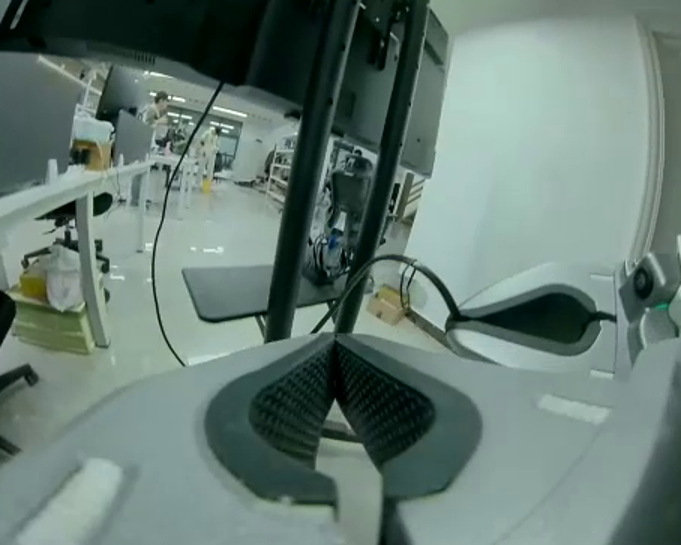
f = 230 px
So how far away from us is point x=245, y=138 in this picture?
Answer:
approximately 383.4 cm
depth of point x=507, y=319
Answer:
approximately 12.5 cm
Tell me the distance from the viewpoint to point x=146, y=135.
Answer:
approximately 93.1 cm
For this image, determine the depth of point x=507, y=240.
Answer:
approximately 117.7 cm
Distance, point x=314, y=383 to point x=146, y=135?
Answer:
approximately 166.0 cm
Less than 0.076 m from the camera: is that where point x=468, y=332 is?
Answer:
nope
